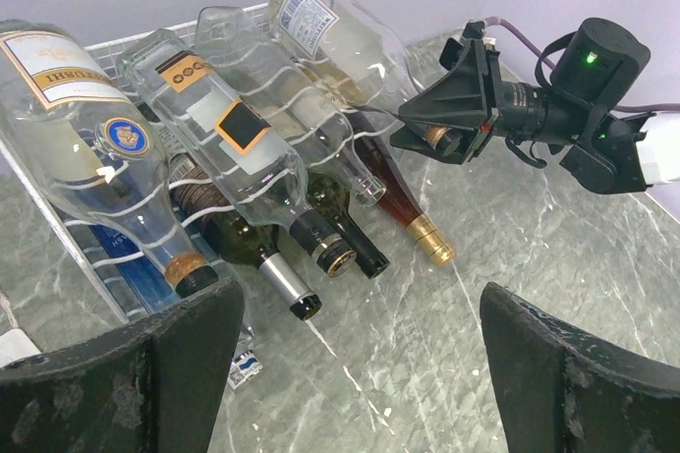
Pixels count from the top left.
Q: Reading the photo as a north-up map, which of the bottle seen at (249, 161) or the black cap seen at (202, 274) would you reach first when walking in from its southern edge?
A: the black cap
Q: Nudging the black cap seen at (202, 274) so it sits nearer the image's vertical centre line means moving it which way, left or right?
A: right
